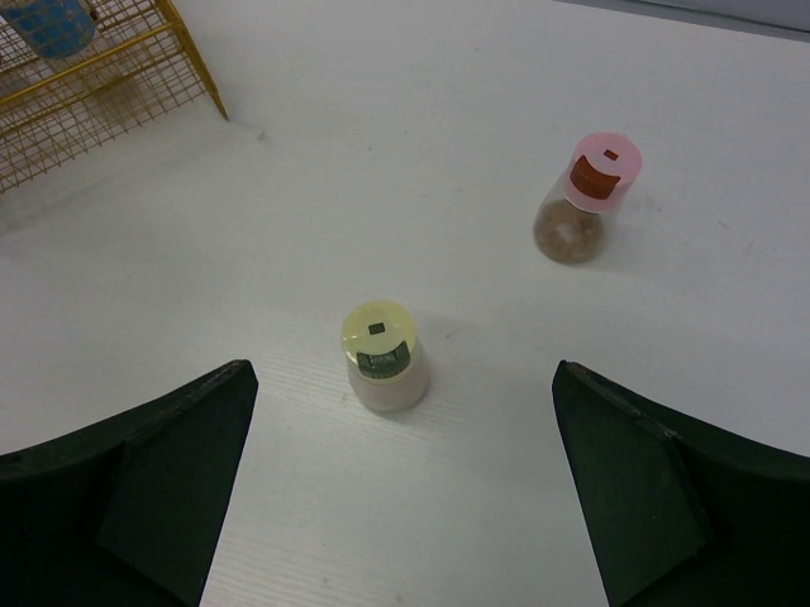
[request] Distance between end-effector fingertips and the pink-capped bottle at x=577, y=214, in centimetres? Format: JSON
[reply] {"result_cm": 27.2}
